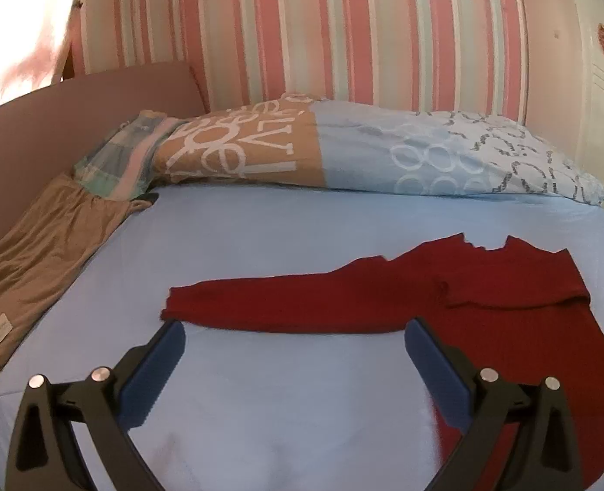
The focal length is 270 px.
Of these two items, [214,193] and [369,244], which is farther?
[214,193]

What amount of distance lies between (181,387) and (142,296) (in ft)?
0.69

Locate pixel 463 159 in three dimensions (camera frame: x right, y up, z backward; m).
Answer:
(0.455, 0.236, -0.624)

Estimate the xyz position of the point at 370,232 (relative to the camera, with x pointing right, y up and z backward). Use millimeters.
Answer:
(142, 27, -546)

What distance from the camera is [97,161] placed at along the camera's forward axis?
29.70 inches

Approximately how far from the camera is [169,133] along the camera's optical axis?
857 mm

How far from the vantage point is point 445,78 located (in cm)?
120.0

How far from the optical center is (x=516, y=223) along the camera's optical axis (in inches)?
20.97

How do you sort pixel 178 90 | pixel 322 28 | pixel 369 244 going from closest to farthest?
pixel 369 244, pixel 322 28, pixel 178 90

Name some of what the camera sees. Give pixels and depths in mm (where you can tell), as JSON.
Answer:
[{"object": "pink headboard", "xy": [76, 98]}, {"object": "rolled patterned duvet", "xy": [380, 150], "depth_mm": 659}, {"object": "folded tan garment", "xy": [33, 267]}]

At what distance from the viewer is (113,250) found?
1.752 feet

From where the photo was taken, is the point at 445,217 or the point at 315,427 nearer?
the point at 315,427

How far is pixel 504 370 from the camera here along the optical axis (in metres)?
0.24

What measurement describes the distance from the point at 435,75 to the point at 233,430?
178.0 centimetres

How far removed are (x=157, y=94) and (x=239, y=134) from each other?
833mm

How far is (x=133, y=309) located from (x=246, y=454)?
310 millimetres

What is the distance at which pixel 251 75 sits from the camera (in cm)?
139.1

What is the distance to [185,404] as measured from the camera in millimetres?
259
